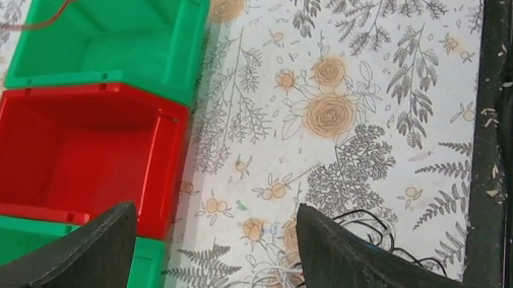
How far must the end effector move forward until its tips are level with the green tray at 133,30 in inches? 12.7
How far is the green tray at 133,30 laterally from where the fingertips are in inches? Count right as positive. -3.9
